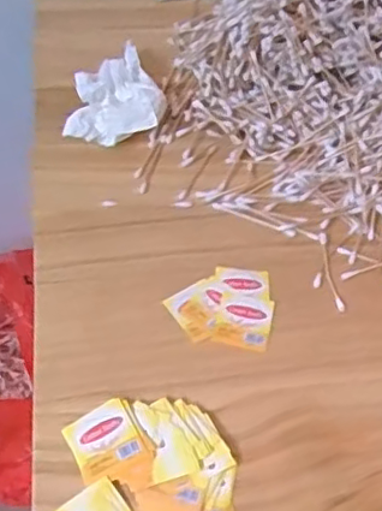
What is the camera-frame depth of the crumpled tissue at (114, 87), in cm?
61.2
